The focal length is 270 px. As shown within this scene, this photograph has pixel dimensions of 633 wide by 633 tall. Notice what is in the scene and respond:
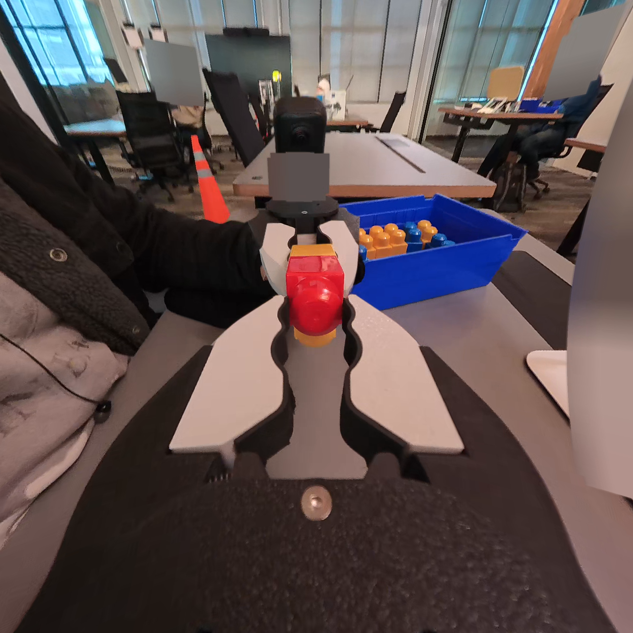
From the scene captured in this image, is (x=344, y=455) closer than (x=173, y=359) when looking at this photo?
Yes

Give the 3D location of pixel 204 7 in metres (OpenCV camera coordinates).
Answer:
(-1.910, -5.275, 4.533)

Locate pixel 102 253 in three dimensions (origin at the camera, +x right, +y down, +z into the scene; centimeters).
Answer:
(-24.8, -7.3, 30.8)

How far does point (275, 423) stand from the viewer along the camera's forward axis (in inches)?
2.74

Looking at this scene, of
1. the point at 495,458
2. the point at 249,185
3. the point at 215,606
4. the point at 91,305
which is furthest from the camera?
the point at 249,185

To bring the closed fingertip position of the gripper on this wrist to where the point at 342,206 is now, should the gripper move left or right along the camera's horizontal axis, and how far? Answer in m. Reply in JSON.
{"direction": "right", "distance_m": 0.048}

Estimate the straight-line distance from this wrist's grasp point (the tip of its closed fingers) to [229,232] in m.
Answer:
0.279

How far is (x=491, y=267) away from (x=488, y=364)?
18.6cm

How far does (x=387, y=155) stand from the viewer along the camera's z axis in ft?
3.606

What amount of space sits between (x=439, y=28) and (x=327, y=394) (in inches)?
281.23

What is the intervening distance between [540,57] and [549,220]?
2.104 meters

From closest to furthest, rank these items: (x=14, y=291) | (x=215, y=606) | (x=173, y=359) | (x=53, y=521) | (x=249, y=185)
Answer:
(x=215, y=606) → (x=53, y=521) → (x=14, y=291) → (x=173, y=359) → (x=249, y=185)

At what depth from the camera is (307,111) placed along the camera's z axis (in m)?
0.215

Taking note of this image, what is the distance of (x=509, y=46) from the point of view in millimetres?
4721

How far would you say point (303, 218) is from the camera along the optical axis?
252mm

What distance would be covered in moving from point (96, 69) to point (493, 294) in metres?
6.906

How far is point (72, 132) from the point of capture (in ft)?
8.148

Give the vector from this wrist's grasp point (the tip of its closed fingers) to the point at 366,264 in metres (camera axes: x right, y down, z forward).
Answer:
(0.063, -0.056, 0.190)

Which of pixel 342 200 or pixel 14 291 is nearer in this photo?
pixel 14 291

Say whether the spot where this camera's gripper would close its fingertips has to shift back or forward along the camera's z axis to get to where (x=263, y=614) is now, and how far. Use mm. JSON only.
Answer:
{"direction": "back", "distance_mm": 106}

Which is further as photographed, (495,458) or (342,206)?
(342,206)

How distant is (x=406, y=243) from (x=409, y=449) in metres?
0.502

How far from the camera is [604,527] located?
0.211m

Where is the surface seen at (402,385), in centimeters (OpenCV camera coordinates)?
(2.5, 2.0, 7.9)

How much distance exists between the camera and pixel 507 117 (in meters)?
2.484

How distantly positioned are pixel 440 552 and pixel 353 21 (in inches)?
286.69

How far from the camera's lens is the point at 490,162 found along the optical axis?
3063 millimetres
